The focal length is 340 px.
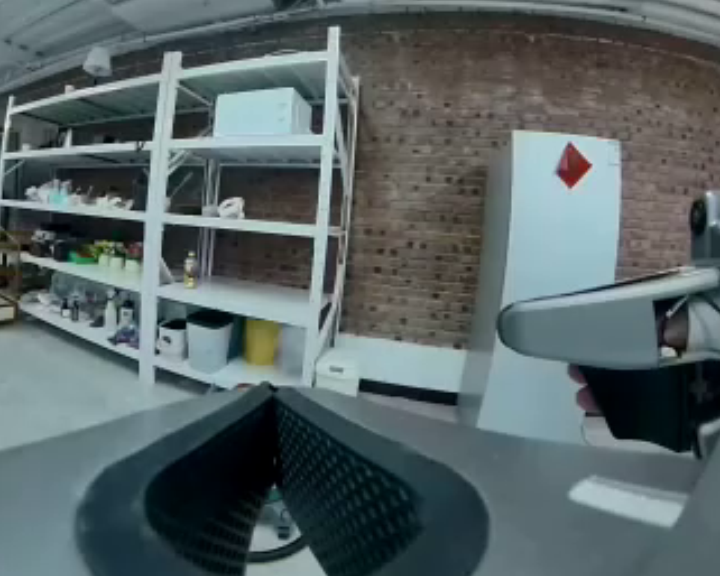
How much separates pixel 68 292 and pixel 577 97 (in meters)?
4.00

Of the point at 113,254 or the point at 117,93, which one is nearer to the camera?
the point at 117,93

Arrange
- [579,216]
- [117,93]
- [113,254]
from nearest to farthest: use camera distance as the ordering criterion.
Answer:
1. [579,216]
2. [117,93]
3. [113,254]

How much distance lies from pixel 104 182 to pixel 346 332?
7.814 ft

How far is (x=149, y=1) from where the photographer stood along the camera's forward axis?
148.0cm

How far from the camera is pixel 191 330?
163.4 centimetres

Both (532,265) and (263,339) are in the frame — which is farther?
(263,339)

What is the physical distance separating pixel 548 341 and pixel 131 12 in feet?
9.69

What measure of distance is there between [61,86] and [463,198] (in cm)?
393.6

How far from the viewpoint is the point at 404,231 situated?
210.1 cm

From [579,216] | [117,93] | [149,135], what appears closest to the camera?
[579,216]

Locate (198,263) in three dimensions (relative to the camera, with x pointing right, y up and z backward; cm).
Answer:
(-111.8, 15.1, -217.9)

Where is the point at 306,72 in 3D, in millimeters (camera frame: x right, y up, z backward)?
(-234, 1103, -1507)

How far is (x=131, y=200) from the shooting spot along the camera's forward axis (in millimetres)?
1718

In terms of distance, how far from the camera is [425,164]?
79.51 inches

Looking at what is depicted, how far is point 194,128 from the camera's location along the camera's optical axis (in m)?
2.10

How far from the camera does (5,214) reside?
7.277 feet

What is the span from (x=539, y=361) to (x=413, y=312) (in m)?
0.82

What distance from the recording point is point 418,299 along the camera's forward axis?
2.15 m

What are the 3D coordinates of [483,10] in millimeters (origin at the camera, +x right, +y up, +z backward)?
(924, 1755, -1805)

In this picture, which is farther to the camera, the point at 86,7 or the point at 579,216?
the point at 86,7

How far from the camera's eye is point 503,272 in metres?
1.51

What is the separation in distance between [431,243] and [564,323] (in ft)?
6.56
